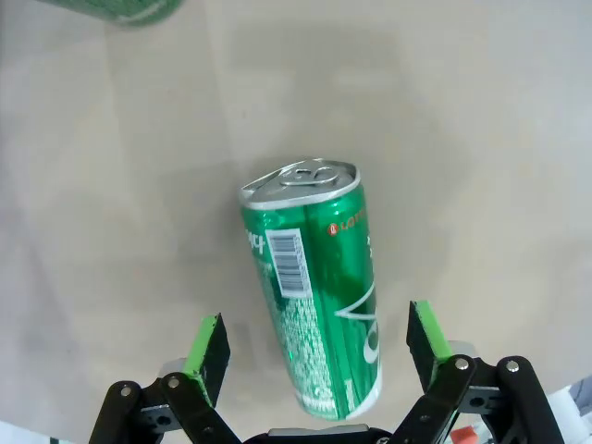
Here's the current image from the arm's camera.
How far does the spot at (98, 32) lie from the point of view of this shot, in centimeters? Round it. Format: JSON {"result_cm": 13}
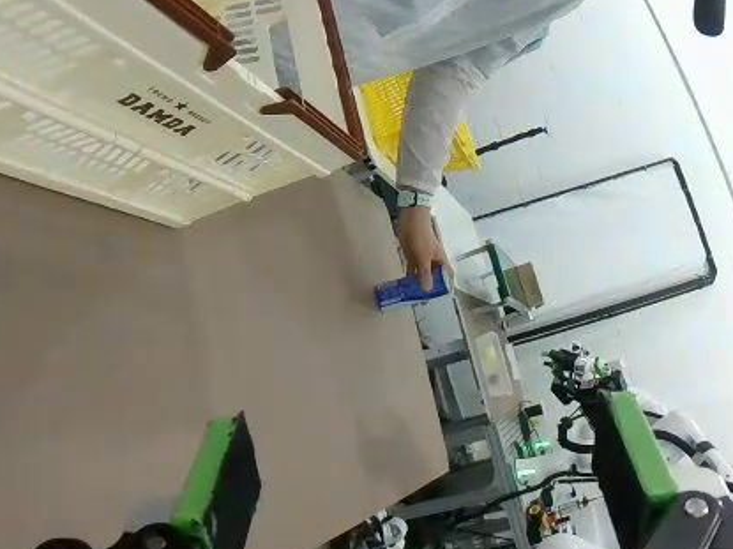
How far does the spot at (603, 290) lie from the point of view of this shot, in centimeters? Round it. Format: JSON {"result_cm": 409}
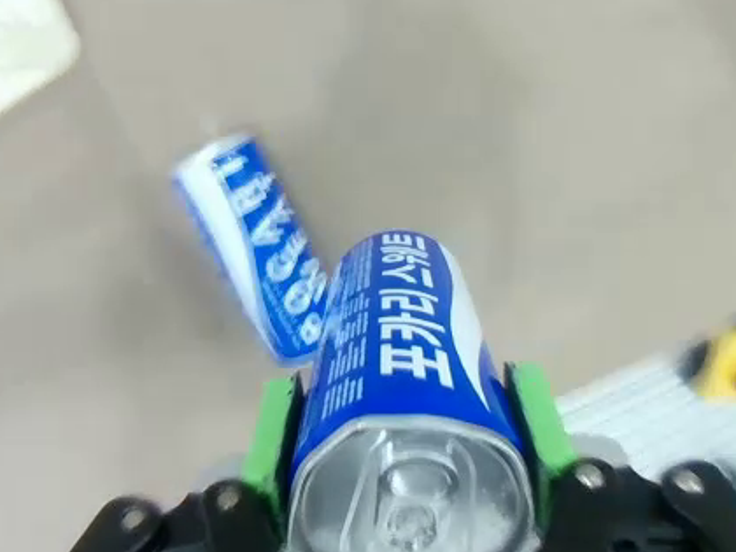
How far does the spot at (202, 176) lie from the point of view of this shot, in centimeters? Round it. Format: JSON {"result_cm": 32}
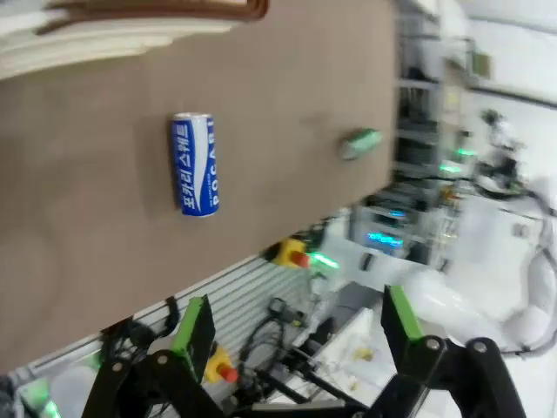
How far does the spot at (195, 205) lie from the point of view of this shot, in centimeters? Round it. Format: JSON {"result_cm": 40}
